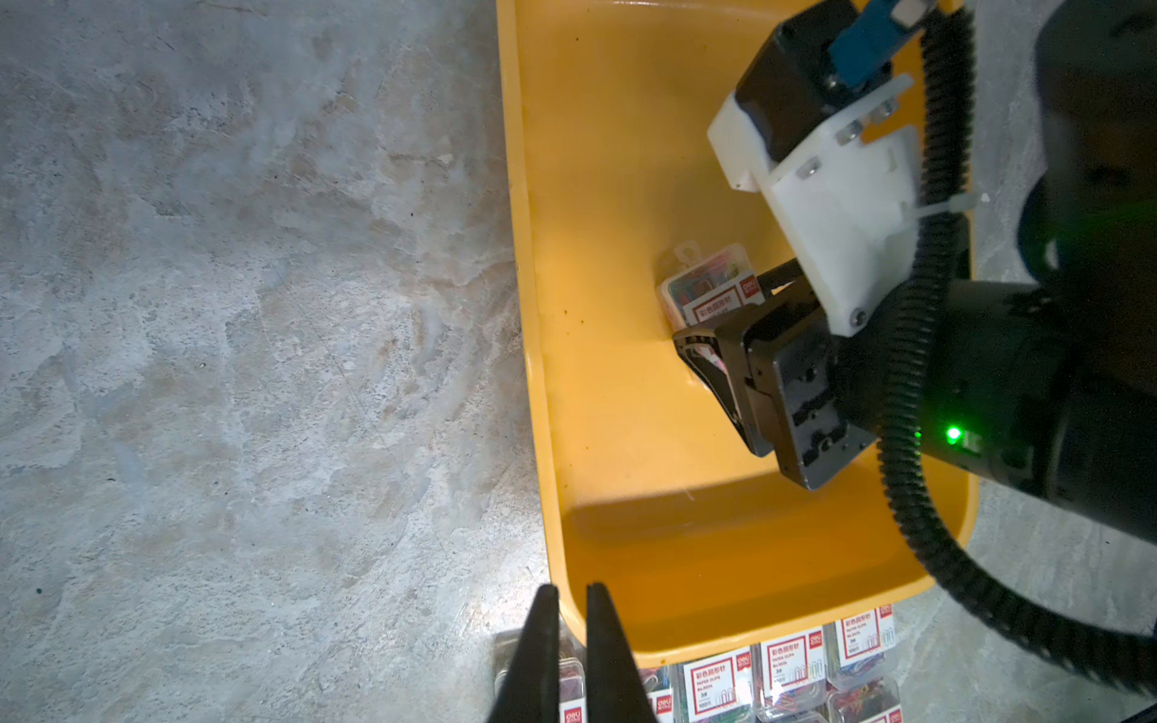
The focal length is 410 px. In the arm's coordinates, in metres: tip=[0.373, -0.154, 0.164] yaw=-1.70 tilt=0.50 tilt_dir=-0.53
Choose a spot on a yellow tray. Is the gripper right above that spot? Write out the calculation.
Yellow tray: pixel (729, 558)
Going straight down, the gripper lands at: (519, 456)
Error right in the image ≈ 0.127 m
Error up in the image ≈ -0.061 m
Image right, in the arm's axes = (cos(yaw), sin(yaw)) = (cos(-1.70), sin(-1.70)) = (-0.129, -0.992)
Image up, in the arm's axes = (-sin(yaw), cos(yaw)) = (0.992, -0.129)
Move = error right * image right + error up * image up = 0.127 * (-0.129, -0.992) + (-0.061) * (0.992, -0.129) = (-0.077, -0.118) m
Goal = tip + move = (0.373, -0.154) + (-0.077, -0.118) = (0.296, -0.272) m
Length of the move = sqrt((-0.077)^2 + (-0.118)^2) = 0.141 m
Lined up (within 0.02 m)? 0.141 >= 0.02, so no
